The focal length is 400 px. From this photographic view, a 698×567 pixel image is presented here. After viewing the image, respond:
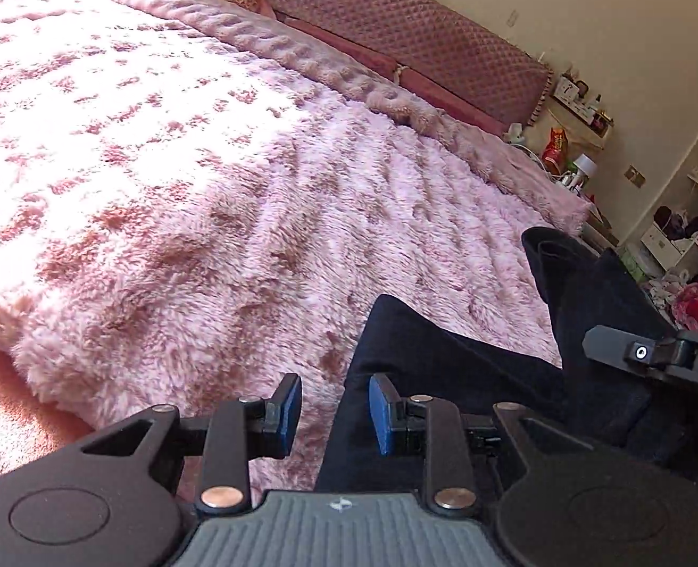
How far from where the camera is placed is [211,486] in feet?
0.20

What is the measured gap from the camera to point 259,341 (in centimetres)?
25.7

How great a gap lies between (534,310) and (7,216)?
1.834 feet

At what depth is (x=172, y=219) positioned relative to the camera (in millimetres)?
297

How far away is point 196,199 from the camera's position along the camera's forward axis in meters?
0.33

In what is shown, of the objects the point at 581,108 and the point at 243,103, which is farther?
the point at 581,108

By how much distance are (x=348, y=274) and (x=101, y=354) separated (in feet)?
0.71

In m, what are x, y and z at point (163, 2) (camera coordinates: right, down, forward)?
(-0.549, -0.847, 0.880)

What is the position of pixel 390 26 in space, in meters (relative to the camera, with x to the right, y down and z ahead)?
(0.223, -1.339, 1.766)

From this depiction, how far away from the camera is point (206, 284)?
269mm

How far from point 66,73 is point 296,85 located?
1.640 ft

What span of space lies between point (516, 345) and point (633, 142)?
8.399ft

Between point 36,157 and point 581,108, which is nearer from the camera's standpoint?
point 36,157

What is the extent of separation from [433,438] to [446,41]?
2.20 m

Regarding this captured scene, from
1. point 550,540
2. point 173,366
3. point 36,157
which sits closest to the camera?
point 550,540

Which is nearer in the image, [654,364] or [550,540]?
[550,540]

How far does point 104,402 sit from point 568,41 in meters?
2.65

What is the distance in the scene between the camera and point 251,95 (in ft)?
1.98

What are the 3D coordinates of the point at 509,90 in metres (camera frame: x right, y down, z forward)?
(0.866, -1.035, 1.842)

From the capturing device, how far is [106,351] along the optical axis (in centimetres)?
19.1

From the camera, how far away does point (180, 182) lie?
13.29 inches

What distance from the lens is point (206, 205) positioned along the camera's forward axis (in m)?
0.33

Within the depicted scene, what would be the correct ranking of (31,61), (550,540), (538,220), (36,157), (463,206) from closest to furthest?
(550,540) < (36,157) < (31,61) < (463,206) < (538,220)
